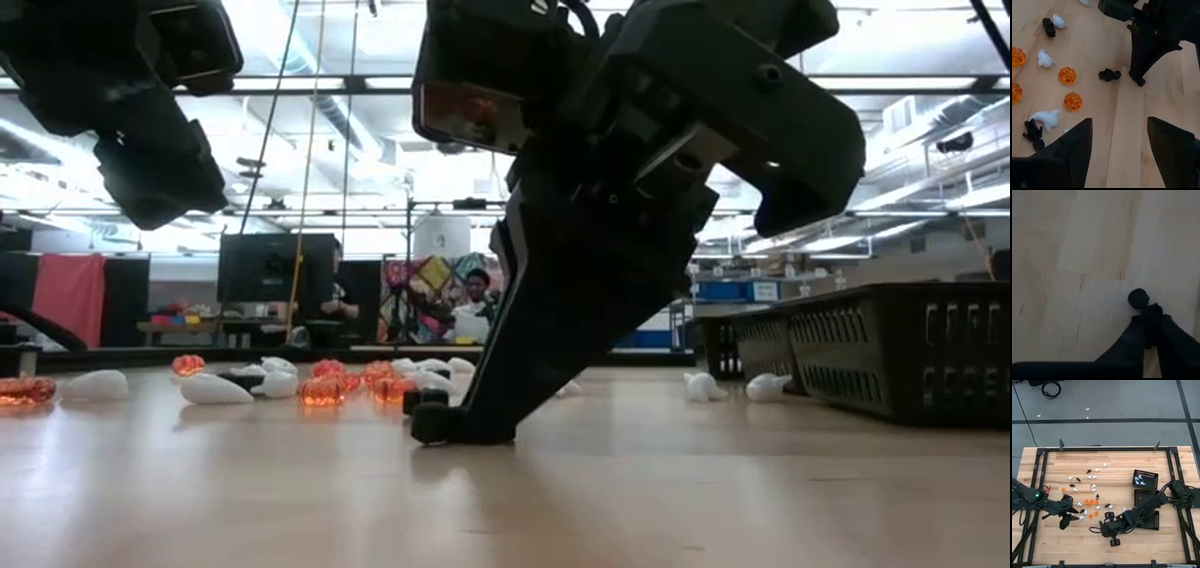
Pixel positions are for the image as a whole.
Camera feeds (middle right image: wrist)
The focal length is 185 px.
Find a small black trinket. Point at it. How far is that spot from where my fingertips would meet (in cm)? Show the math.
Where the fingertips would meet: at (1147, 323), depth: about 10.9 cm
Small black trinket: at (1140, 297), depth: about 10.0 cm
Forward = object depth - fingertip depth = 10.0 - 10.9 = -0.9 cm
Right of the fingertips: about -0.5 cm
Down from the fingertips: about -1.6 cm
Total distance = sqrt(forward^2 + right^2 + down^2) = sqrt((-0.9)^2 + (-0.5)^2 + (-1.6)^2) = 1.9 cm
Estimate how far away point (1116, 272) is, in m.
0.107
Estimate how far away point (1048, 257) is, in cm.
10.9
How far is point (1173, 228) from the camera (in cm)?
11.1
